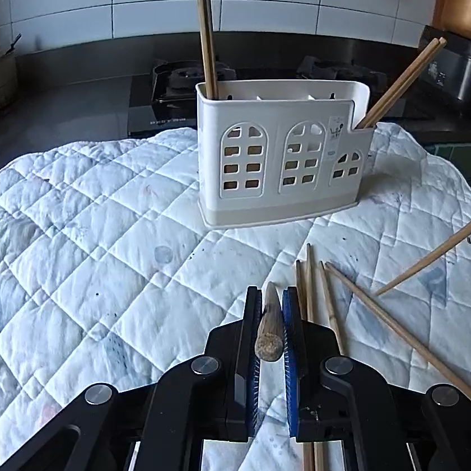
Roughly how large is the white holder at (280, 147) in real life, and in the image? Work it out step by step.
Real size: about 15.6 cm
Opposite edges: (283, 79), (288, 220)
Size in the image = sqrt((288 - 283)^2 + (220 - 79)^2) = 141 px
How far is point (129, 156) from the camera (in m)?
0.477
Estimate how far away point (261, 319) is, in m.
0.114
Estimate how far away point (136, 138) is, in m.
0.589
